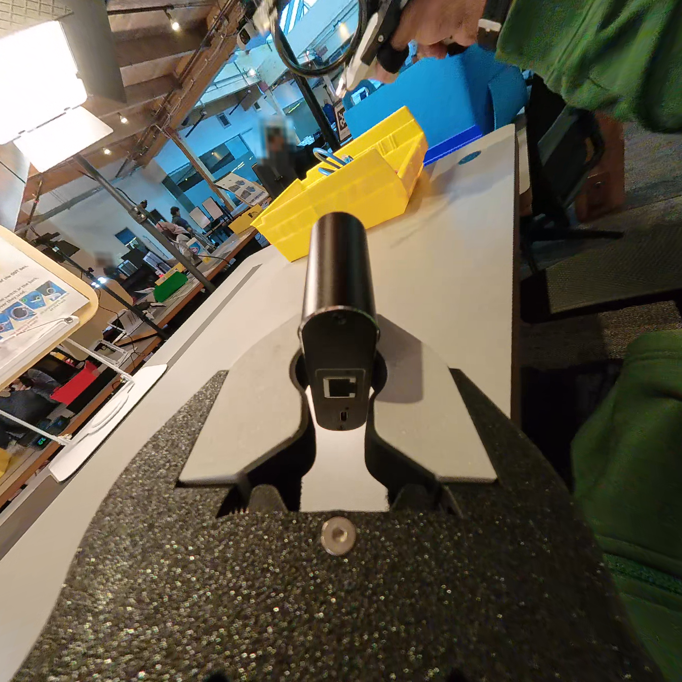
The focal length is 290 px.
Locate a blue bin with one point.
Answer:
(454, 142)

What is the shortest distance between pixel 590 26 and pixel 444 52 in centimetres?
15.1

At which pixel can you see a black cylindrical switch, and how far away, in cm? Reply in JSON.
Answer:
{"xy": [337, 273], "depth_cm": 8.4}

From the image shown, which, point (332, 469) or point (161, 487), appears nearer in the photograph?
point (161, 487)

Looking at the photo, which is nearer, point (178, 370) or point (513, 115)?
point (178, 370)

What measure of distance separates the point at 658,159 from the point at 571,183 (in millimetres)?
855

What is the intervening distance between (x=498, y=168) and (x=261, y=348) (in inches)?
16.77

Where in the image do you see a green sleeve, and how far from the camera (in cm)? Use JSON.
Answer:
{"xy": [590, 55], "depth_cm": 26.7}

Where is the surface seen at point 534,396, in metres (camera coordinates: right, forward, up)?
(0.209, 0.308, -0.060)

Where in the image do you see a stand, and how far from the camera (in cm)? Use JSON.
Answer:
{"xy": [107, 421], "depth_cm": 50.5}

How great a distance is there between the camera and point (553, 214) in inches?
44.45

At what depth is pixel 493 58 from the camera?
674 mm

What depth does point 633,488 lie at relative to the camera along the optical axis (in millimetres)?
166

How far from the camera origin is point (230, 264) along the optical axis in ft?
7.648

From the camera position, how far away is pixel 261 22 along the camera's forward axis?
400 mm

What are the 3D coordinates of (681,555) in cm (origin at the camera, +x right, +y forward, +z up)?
(17.2, 14.4, -10.8)

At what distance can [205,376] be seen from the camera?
422 mm

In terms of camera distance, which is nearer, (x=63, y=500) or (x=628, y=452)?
(x=628, y=452)

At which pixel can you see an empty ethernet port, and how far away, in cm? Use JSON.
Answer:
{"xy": [339, 387], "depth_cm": 10.0}

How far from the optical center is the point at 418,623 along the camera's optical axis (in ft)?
0.133

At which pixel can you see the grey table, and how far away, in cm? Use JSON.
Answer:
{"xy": [443, 295], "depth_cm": 25.8}

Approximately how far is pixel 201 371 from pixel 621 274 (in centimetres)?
53.2

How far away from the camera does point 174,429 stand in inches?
2.87
